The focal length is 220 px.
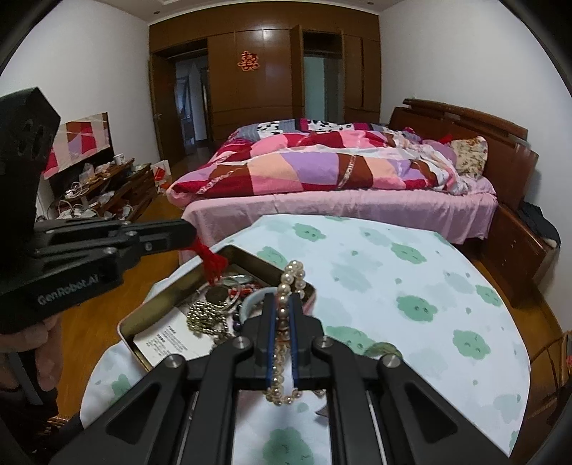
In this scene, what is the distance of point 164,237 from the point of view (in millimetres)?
122

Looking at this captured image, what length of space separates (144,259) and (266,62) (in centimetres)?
295.1

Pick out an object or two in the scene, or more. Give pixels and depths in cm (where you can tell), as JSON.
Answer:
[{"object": "red tassel", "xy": [213, 262], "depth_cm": 16.4}, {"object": "desk", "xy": [411, 286], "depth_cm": 28.8}, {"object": "open rectangular metal tin", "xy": [157, 304], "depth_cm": 22.9}, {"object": "cream pearl strand", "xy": [283, 322]}]

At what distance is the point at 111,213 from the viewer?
1.423m

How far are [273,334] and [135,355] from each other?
0.175m

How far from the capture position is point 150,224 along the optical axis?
0.405ft

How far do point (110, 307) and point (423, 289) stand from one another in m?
1.425

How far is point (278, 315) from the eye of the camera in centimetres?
11.1

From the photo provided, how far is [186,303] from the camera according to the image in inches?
10.61

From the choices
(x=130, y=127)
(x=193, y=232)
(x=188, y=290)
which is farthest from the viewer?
(x=130, y=127)

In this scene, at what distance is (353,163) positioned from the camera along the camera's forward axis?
0.936 m

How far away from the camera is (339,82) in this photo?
2.509m

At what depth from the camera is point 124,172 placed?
159.7 cm

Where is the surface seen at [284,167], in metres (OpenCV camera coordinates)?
(0.021, -0.324, 0.895)

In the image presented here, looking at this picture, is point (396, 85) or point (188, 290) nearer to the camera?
point (188, 290)

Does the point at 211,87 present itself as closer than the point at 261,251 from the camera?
No

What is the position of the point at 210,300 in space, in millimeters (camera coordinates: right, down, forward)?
(-91, 75, 276)

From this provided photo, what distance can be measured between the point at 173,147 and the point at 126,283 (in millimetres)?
2918
